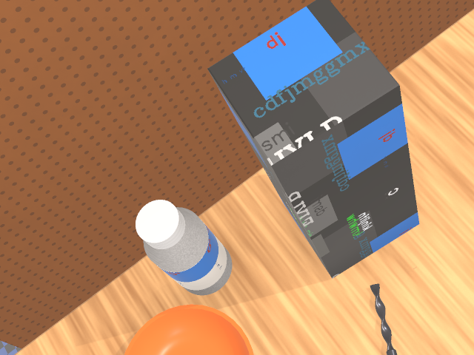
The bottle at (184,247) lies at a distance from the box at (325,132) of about 164 mm.
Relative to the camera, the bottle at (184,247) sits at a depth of 499 mm.
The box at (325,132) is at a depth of 373 mm.
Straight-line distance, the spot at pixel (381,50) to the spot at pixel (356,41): 795 mm.
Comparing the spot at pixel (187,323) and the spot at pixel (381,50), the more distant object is the spot at pixel (381,50).
